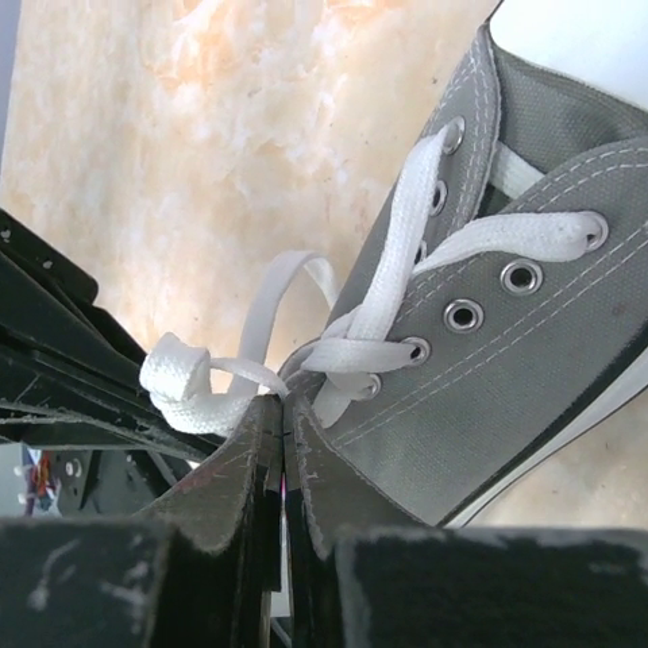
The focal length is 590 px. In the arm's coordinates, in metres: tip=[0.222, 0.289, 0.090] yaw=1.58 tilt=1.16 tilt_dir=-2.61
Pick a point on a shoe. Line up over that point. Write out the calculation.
Shoe: pixel (624, 155)
Where the gripper would land: (345, 403)
Gap right in the image ≈ 0.072 m
Gap up in the image ≈ 0.054 m
Image right, in the arm's axes = (cos(yaw), sin(yaw)) = (cos(1.58), sin(1.58)) = (-0.009, 1.000)
Image up, in the arm's axes = (-sin(yaw), cos(yaw)) = (-1.000, -0.009)
Move = gap right · image right + gap up · image up = 0.072 · (-0.009, 1.000) + 0.054 · (-1.000, -0.009) = (-0.055, 0.072) m
Goal = tip + move = (0.222, 0.289) + (-0.055, 0.072) = (0.167, 0.361) m
Length of the move = √((-0.055)² + 0.072²) = 0.091 m
Already lined up (within 0.02 m)? 0.091 ≥ 0.02, so no
